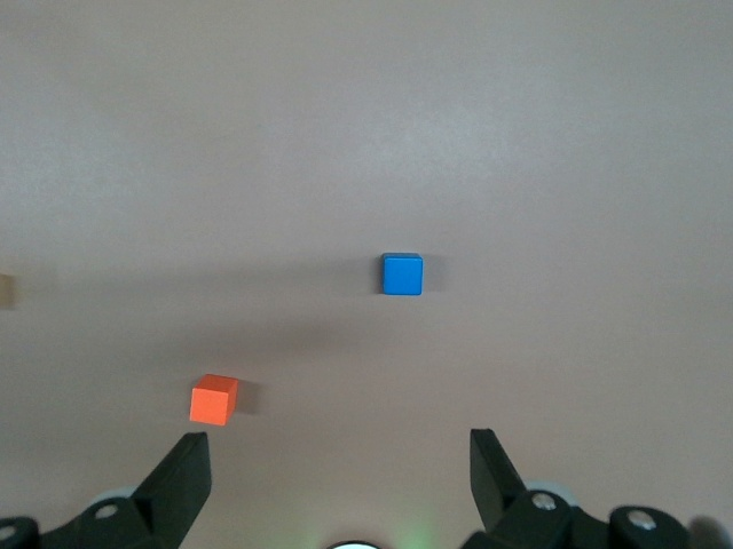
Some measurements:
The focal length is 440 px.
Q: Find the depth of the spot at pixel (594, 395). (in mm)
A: 652 mm
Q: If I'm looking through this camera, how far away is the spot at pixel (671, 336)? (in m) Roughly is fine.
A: 0.63 m
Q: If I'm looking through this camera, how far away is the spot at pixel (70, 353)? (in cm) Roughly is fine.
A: 64 cm
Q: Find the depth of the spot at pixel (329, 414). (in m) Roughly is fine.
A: 0.66 m
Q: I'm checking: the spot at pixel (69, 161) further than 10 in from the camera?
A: yes
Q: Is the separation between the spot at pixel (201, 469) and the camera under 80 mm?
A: no
